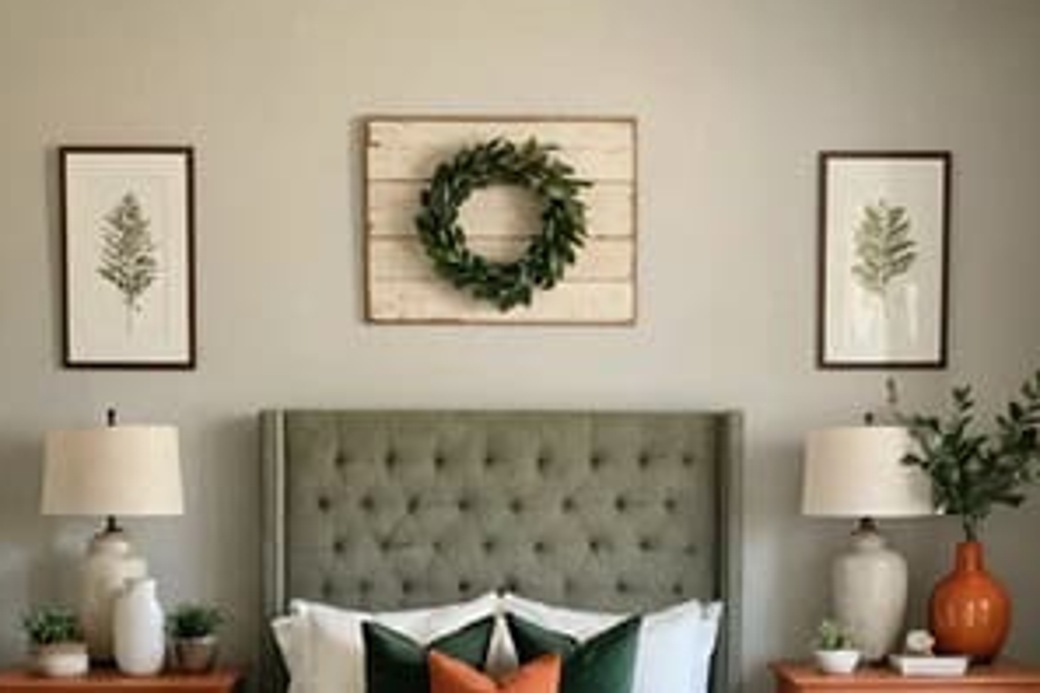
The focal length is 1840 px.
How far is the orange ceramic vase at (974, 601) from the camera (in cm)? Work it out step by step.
Endpoints: (971, 538), (971, 664)
Physical size ≈ 38.4 cm
Size in pixels = 664 − 538 = 126 px
Distance from the camera = focal length × physical size ÷ size in pixels = 1840 × 38.4 ÷ 126 = 560.8 cm
